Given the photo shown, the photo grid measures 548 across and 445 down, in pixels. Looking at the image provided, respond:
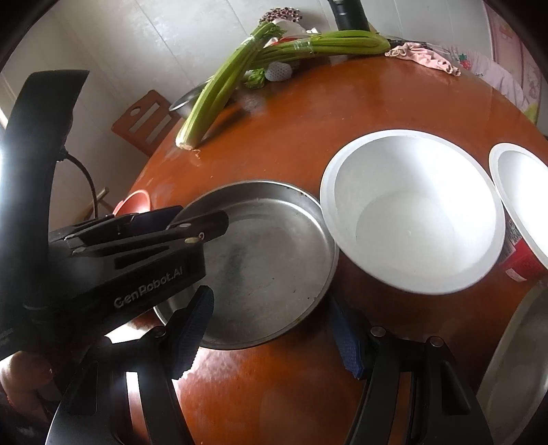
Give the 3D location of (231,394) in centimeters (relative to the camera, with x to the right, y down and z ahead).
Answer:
(-2.7, 11.2, 11.5)

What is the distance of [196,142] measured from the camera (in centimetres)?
32.9

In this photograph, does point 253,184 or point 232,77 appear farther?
point 232,77

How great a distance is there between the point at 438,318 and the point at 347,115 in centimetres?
24.8

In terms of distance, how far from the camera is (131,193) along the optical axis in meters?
0.374

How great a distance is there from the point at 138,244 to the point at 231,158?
0.209 meters

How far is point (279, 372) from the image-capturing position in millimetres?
115

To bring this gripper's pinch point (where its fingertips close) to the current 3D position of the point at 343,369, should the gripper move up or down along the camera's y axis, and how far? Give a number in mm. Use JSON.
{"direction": "down", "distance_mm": 44}

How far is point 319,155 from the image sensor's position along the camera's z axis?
0.206 m

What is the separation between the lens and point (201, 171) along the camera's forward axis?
281mm

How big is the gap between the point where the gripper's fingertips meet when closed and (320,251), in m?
0.041

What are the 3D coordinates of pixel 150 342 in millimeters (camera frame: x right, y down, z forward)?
(-47, 42, 65)

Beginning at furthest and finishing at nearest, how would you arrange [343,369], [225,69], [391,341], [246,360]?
1. [225,69]
2. [246,360]
3. [343,369]
4. [391,341]

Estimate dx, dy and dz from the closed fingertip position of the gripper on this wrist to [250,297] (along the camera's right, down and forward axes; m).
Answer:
(-0.014, 0.005, 0.005)

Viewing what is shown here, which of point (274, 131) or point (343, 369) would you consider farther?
point (274, 131)

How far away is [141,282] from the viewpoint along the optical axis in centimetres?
6.5

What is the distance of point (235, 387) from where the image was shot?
0.118 m

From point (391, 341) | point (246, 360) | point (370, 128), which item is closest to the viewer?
point (391, 341)

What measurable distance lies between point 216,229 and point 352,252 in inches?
3.71

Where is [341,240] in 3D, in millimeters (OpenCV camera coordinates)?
(32, 2, 90)

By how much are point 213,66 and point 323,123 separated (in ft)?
3.349

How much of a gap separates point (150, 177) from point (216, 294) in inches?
13.45

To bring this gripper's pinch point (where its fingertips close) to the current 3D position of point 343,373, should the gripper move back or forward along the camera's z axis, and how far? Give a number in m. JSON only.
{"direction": "back", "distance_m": 0.029}

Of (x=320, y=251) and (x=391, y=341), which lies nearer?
(x=391, y=341)

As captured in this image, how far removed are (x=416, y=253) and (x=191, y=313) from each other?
13.7 centimetres

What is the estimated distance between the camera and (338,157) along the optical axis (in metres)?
0.118

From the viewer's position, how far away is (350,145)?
0.120 m
